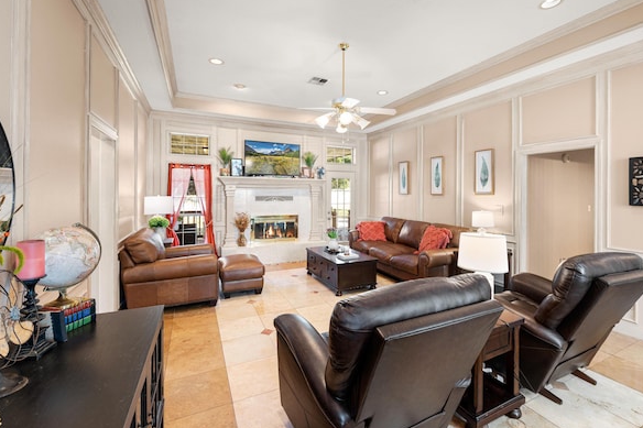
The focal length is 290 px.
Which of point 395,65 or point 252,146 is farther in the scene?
point 252,146

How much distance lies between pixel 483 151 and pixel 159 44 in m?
4.50

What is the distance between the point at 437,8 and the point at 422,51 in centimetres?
84

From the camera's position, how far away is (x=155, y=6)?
2.65 meters

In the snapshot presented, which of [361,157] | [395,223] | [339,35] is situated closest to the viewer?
[339,35]

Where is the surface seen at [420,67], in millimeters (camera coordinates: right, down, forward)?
(1371, -2033, 3973)

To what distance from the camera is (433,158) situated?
5.40 metres

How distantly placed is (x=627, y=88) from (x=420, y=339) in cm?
373

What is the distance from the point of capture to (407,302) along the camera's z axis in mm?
1140

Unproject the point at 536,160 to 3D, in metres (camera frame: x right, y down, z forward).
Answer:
(3.14, -0.79, 4.14)

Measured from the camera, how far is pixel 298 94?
512 centimetres

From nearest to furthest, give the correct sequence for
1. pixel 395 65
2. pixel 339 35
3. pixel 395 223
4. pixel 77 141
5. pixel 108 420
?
pixel 108 420 → pixel 77 141 → pixel 339 35 → pixel 395 65 → pixel 395 223

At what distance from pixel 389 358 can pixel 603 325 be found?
5.99 ft

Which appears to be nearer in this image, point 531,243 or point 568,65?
point 568,65

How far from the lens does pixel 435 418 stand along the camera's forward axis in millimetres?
1513

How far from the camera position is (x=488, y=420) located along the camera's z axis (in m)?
1.75

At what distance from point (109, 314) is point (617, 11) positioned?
465cm

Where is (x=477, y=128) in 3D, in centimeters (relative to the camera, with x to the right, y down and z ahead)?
(248, -137, 455)

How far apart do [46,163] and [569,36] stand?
4699 millimetres

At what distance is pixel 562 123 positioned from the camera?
345 centimetres

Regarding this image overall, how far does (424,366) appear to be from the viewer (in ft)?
3.96

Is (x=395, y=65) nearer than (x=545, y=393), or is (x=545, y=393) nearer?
(x=545, y=393)

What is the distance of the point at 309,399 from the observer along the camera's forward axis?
55.1 inches
